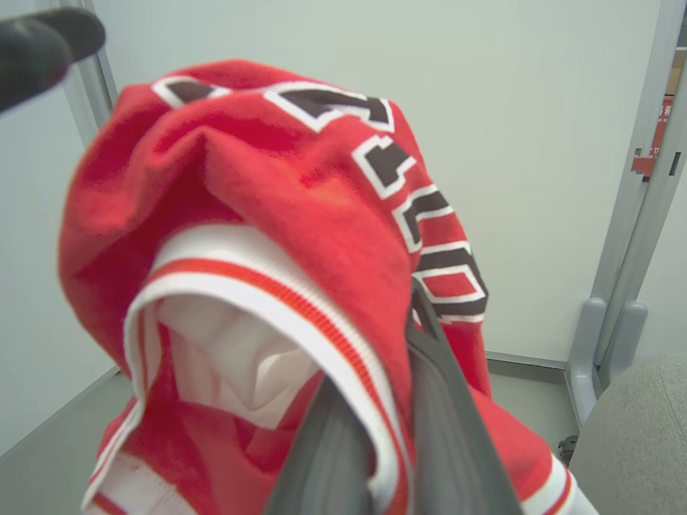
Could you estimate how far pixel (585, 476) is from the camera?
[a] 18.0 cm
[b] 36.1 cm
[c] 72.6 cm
[b] 36.1 cm
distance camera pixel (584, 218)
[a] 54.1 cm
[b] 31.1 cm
[a] 54.1 cm
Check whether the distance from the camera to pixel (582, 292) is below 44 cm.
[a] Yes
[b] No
[b] No
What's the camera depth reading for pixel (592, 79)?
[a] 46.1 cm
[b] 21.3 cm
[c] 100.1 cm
[a] 46.1 cm
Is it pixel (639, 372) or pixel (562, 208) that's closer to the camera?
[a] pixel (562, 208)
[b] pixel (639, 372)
[b] pixel (639, 372)
